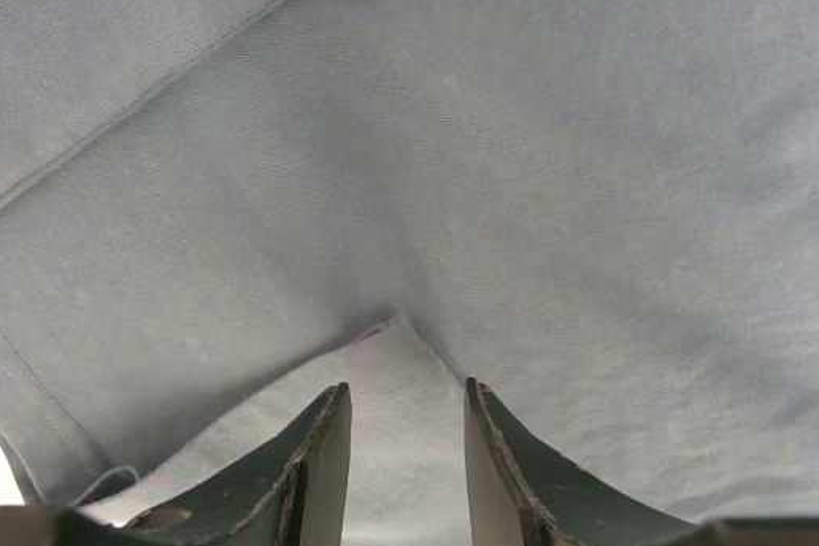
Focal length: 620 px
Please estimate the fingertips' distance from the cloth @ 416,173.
approx 5.3 cm
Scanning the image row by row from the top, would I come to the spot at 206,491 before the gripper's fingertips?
no
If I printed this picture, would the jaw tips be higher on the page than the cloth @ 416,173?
no
